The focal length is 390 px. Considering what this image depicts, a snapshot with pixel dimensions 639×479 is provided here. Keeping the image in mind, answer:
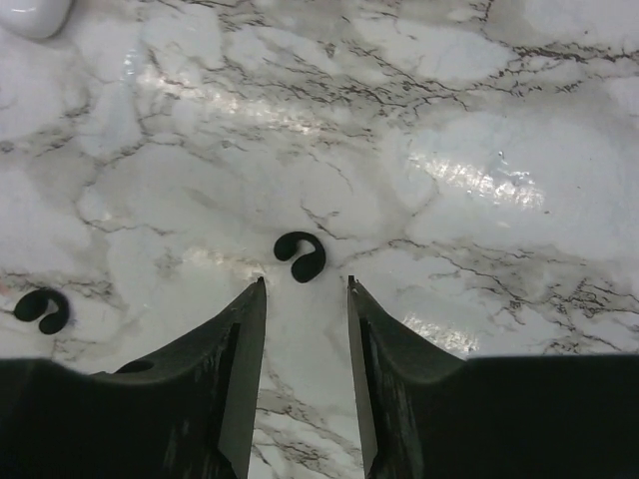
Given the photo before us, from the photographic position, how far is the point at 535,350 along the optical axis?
0.203 metres

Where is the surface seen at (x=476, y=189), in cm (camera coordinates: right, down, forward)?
(7.7, -2.6, 19.5)

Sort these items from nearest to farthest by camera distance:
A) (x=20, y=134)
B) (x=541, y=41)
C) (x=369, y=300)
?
(x=369, y=300) < (x=541, y=41) < (x=20, y=134)

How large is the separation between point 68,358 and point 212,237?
118 millimetres

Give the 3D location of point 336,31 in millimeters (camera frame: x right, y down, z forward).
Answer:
(7, -103, 190)

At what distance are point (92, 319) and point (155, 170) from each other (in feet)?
0.315

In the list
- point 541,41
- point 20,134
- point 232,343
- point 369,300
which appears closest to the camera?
point 232,343

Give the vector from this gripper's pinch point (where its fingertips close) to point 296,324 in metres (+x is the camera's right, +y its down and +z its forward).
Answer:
(-0.008, 0.026, 0.065)

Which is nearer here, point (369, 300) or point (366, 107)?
point (369, 300)

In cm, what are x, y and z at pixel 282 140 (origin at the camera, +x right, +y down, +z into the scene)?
(-2.1, -5.2, 20.0)

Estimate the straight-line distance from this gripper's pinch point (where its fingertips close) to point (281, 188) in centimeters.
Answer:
7.4

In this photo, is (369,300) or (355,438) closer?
(369,300)

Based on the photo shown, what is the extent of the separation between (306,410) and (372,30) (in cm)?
20.3

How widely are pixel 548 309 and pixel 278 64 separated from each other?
18.6 cm

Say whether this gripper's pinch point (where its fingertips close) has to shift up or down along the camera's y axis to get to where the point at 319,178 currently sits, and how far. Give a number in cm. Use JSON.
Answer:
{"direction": "up", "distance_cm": 5.2}

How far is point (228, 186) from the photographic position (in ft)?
0.677

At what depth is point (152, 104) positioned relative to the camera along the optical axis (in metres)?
0.204

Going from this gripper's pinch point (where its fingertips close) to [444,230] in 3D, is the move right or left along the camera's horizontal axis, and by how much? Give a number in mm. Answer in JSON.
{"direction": "right", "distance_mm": 68}

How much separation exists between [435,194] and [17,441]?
18.8 cm

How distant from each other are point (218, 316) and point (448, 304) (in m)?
0.135

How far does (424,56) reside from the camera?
0.188m

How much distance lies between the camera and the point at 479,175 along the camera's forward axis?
7.63 inches

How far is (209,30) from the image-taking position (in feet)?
0.643

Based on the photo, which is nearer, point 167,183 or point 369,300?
point 369,300

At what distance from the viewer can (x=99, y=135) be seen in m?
0.209

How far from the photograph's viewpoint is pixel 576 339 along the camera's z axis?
0.201 meters

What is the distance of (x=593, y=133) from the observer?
0.186m
